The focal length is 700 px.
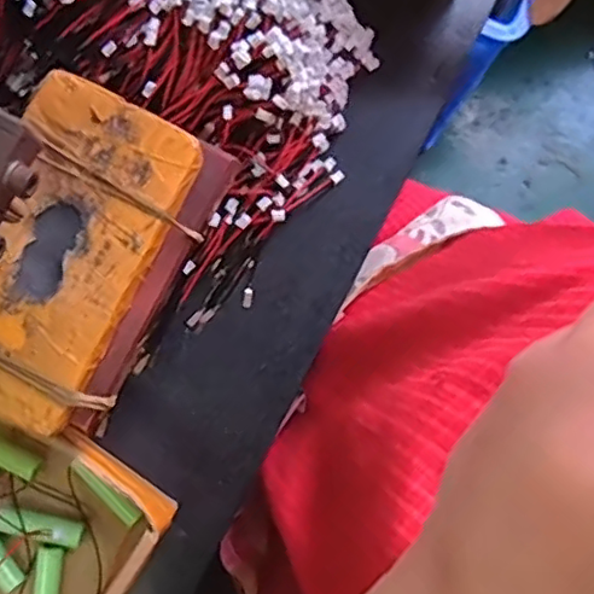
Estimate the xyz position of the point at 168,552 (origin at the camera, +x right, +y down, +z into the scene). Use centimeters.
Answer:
(-7.3, 14.4, 38.6)

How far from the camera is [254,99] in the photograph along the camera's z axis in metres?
0.354

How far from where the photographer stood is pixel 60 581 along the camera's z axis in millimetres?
373

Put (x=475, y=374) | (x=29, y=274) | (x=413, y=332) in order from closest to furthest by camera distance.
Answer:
(x=475, y=374) < (x=29, y=274) < (x=413, y=332)

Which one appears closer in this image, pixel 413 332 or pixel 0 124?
pixel 0 124

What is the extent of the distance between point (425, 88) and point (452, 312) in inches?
6.11

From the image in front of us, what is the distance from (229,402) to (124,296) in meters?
0.117

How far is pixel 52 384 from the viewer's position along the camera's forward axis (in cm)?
29.4

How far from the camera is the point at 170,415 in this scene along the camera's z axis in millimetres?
393

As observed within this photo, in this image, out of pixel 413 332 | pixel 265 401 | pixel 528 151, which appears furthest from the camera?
pixel 528 151

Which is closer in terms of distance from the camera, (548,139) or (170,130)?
(170,130)

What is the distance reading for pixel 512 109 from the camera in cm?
121.9

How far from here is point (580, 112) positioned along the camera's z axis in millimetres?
1211

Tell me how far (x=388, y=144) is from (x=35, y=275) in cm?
21.6

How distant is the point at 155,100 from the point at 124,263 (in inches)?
4.34

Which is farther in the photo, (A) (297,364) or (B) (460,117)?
(B) (460,117)

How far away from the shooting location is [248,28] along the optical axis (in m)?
0.350

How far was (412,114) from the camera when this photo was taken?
16.33 inches

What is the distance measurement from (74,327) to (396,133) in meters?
0.220

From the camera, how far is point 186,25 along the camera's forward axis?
35.1 centimetres

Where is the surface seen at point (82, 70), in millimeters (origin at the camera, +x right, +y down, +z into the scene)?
(-115, -121, 364)

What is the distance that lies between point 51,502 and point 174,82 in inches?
9.45

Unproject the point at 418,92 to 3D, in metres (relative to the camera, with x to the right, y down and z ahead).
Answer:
(0.069, -0.119, 0.417)
